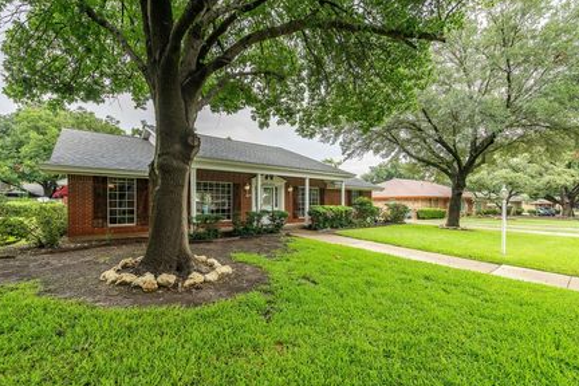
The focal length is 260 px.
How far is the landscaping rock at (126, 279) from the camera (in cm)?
473.0
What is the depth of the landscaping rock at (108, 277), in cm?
493.0
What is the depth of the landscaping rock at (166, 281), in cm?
468.2
